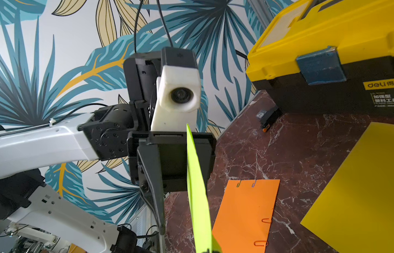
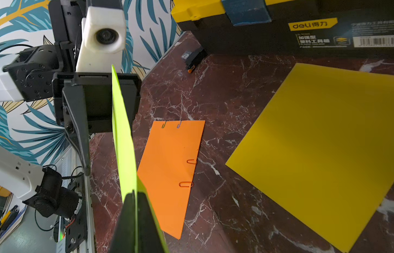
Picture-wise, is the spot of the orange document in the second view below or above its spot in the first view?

Above

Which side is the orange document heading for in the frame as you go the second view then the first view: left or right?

Right

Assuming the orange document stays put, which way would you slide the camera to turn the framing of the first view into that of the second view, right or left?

Right

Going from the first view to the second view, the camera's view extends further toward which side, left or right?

Right

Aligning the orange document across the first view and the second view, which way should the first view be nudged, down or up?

Up

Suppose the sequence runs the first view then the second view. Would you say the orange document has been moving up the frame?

Yes

